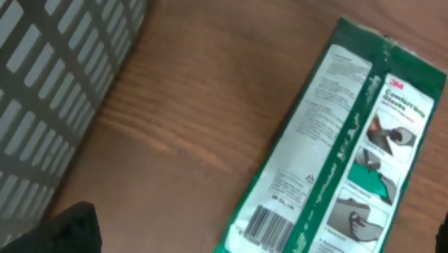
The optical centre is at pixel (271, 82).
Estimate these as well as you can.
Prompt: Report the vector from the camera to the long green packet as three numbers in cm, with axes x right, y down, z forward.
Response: (2.4, 14.4, 36.1)

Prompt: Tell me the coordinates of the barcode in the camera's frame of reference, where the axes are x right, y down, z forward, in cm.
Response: (-0.4, 12.9, 36.3)

